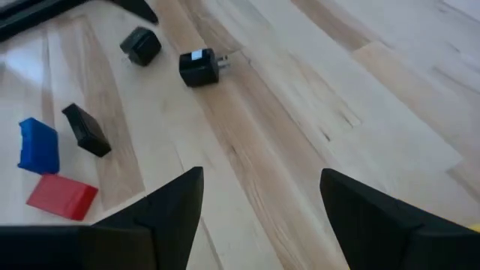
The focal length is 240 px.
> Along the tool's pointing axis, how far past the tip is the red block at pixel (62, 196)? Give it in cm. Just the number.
10.8
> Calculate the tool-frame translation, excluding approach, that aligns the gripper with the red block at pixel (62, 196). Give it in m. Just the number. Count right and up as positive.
(-0.188, -0.084)
